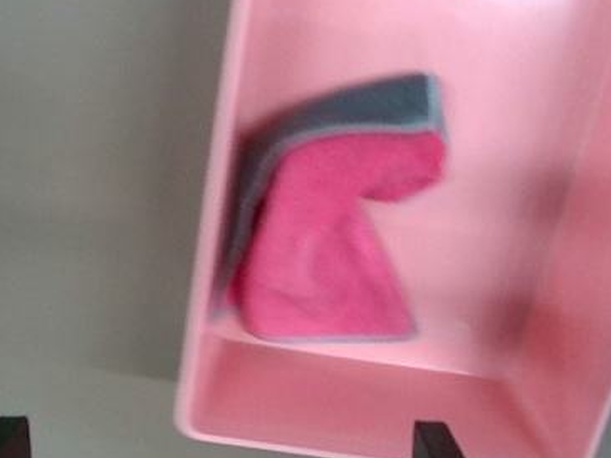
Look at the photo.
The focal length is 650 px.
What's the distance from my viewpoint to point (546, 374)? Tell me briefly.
439 millimeters from the camera.
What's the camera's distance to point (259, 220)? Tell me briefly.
About 414 millimeters.
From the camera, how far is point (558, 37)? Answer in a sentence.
Point (558, 37) sits about 395 millimeters away.
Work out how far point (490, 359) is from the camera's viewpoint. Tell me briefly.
467 millimeters or so.
